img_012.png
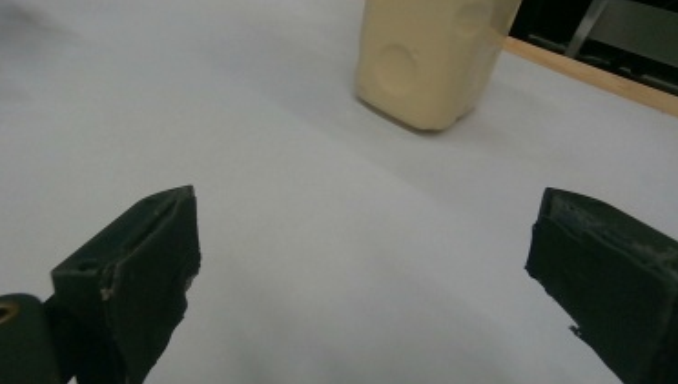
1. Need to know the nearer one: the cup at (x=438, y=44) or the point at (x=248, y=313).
The point at (x=248, y=313).
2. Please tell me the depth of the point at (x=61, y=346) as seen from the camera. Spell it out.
Six centimetres.
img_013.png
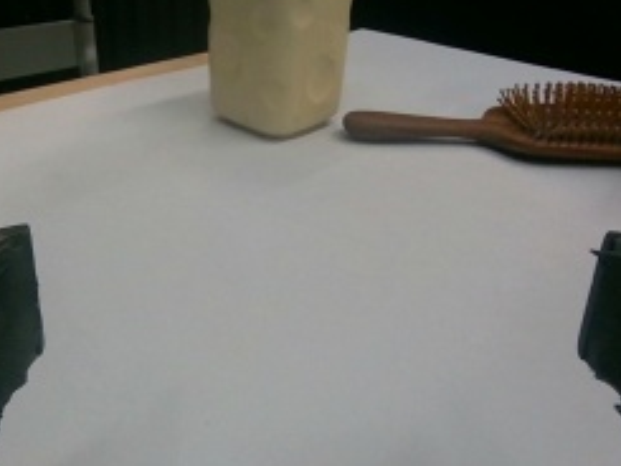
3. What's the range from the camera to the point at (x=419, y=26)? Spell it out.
One hundred twenty-nine centimetres.
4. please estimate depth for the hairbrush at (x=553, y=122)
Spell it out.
Forty centimetres.
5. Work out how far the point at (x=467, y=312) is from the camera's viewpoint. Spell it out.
Twenty-five centimetres.
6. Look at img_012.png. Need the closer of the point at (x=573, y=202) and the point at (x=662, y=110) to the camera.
The point at (x=573, y=202).
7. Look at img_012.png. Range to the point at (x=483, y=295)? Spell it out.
Nineteen centimetres.
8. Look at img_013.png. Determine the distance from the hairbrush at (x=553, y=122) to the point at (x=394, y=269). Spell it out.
Twenty centimetres.
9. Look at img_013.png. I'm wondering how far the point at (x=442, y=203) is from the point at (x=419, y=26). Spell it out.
One hundred seven centimetres.
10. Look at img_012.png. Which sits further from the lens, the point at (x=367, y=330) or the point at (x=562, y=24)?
The point at (x=562, y=24).
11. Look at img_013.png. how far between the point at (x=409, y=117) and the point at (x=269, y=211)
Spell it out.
Sixteen centimetres.
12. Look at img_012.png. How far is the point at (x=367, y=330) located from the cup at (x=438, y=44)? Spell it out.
Sixteen centimetres.
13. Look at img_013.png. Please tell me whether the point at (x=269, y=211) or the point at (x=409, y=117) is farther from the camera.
The point at (x=409, y=117).
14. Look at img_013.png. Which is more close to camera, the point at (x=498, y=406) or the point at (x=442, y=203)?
The point at (x=498, y=406).
